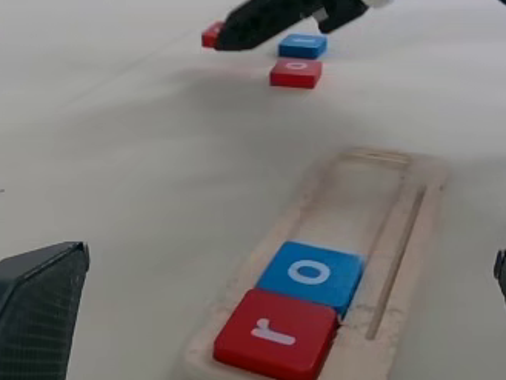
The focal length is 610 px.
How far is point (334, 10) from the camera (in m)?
0.35
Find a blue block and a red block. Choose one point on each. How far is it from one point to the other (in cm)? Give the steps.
Blue block: at (309, 273), depth ≈ 19.8 cm
Red block: at (276, 337), depth ≈ 17.3 cm
Difference across the image ≈ 2.1 cm
Depth difference = 19.8 − 17.3 = 2.5 cm
Distance = √(difference across the image² + depth difference²) = √(2.1² + 2.5²) = 3.3 cm
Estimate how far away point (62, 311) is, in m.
0.09
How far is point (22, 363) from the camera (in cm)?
7.1
